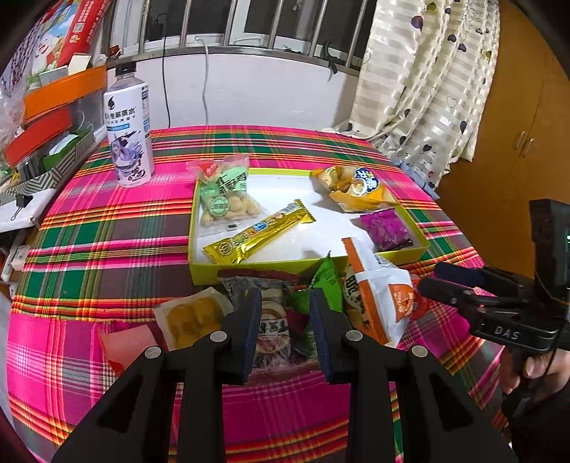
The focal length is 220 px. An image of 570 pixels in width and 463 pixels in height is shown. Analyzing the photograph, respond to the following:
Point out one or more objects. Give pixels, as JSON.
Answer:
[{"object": "clear wrapped pastry packet", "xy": [274, 321]}]

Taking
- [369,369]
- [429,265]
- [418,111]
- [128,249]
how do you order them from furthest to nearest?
1. [418,111]
2. [429,265]
3. [128,249]
4. [369,369]

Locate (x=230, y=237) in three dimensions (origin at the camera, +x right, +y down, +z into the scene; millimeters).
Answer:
(-56, -2, 226)

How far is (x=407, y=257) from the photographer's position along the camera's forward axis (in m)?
0.240

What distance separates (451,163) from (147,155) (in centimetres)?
120.3

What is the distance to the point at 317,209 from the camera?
0.954 feet

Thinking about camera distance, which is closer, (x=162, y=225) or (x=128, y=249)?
(x=128, y=249)

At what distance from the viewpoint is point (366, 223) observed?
269 mm

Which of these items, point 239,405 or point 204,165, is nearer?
point 239,405

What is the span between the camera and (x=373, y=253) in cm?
16.3

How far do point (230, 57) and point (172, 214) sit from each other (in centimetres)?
58.2

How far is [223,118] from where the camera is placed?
636 mm

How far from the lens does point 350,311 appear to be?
159 mm

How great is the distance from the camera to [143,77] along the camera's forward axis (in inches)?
17.18

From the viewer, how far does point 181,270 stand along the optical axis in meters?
0.194

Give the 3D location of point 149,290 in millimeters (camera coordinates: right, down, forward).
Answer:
(-124, 47, 172)

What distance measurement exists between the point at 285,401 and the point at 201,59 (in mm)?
789

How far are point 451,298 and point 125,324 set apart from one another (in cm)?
27.4
